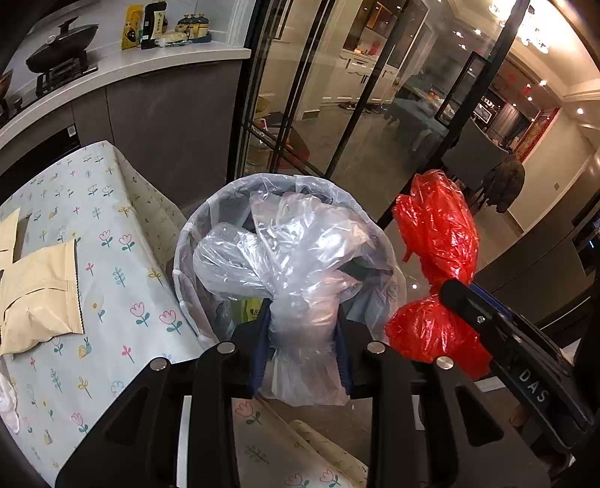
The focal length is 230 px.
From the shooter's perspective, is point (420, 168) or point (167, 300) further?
point (420, 168)

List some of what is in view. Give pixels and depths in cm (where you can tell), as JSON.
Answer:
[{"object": "floral cloth", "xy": [113, 285], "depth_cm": 16.0}, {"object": "trash bin", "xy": [195, 229], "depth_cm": 22.6}, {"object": "crumpled clear plastic bag", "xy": [293, 247]}]

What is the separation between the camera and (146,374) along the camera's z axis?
0.054 meters

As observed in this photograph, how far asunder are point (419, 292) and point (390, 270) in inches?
46.43

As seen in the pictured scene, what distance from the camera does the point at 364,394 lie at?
6.3 cm

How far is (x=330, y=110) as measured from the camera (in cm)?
63.4

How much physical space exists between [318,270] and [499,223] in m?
3.709

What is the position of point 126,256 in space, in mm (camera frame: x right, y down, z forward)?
(-171, 12, 180)

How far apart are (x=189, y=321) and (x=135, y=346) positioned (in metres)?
0.056

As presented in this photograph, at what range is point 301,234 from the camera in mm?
98

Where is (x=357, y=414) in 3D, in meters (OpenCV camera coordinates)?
(0.245, 0.740, 0.779)

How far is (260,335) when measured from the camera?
0.087m

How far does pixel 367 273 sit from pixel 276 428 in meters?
0.211

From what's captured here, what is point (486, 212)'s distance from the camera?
2.436 meters

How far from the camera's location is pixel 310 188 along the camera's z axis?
0.295 metres

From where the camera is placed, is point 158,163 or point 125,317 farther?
point 158,163

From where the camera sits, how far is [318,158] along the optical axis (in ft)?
2.537

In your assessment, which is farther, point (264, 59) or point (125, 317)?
point (264, 59)
